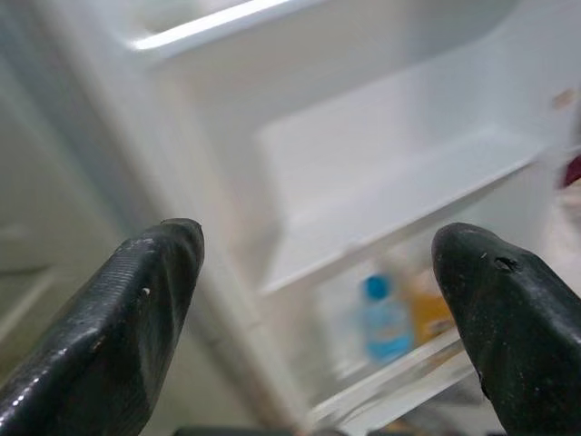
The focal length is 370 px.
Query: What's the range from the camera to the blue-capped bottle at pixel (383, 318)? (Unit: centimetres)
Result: 45.8
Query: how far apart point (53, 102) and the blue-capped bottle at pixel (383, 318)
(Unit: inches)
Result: 15.8
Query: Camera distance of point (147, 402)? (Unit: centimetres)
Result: 6.9
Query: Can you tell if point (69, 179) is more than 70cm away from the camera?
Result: No
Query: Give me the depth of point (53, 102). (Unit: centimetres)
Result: 24.7
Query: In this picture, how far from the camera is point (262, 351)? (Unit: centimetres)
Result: 41.7
